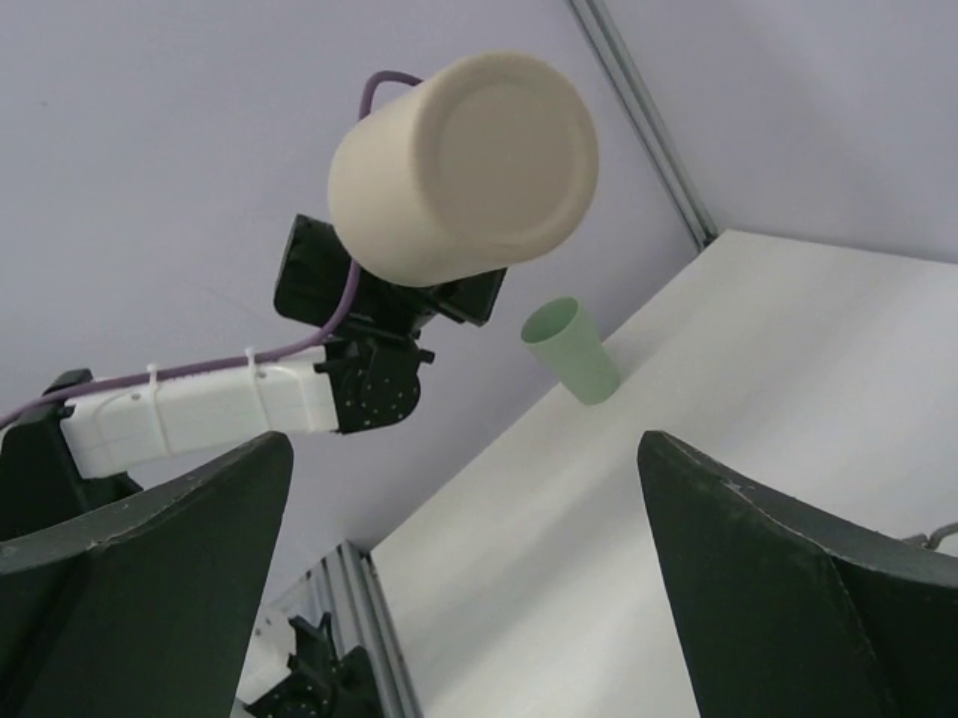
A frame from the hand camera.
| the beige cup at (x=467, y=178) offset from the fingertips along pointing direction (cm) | 7 |
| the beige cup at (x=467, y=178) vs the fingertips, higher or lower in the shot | higher |
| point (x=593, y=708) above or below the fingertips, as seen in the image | below |
